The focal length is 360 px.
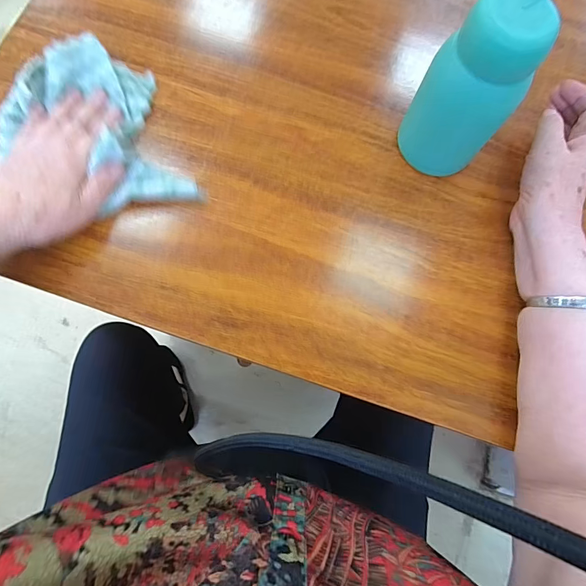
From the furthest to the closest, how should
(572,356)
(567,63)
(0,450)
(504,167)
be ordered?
1. (0,450)
2. (567,63)
3. (504,167)
4. (572,356)

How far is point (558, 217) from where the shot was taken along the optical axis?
284 millimetres

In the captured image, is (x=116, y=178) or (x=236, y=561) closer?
(x=236, y=561)

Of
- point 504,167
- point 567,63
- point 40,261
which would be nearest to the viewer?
point 40,261

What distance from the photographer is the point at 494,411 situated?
30.0cm

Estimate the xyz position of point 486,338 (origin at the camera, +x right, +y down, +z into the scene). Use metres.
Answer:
(0.172, 0.040, 0.317)

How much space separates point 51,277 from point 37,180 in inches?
3.13

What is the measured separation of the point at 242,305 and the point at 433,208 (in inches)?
8.02

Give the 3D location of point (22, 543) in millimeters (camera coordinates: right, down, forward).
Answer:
(-128, 118, 170)

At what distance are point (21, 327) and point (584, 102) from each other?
1.232 meters

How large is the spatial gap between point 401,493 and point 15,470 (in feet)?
3.207

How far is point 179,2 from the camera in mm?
389

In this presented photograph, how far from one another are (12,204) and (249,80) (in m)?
0.243

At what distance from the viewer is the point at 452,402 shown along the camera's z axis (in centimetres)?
30.2

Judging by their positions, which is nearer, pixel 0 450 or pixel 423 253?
pixel 423 253

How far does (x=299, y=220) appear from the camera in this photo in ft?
1.098

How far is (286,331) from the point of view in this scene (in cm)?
30.9

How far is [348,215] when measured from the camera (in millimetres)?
339

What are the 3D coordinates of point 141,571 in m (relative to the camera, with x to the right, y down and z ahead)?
(-0.087, 0.160, 0.205)

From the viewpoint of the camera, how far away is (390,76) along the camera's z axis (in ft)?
1.244

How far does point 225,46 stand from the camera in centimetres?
37.9

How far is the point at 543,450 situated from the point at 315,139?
1.078 feet
